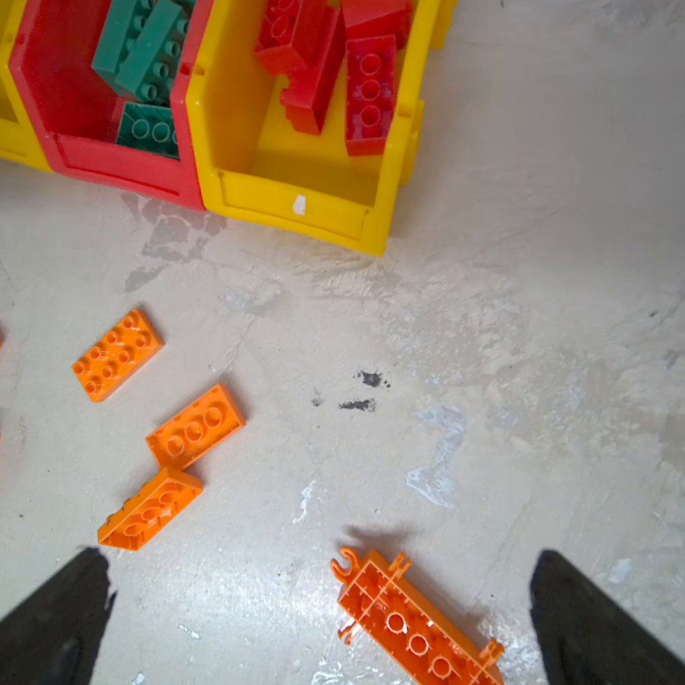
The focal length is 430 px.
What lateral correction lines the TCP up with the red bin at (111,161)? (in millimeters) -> Something like 134 millimeters left.
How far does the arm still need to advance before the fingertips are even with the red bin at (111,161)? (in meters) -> The red bin at (111,161) is 0.246 meters ahead.
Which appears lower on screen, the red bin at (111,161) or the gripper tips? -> In the image, the gripper tips appear lower than the red bin at (111,161).
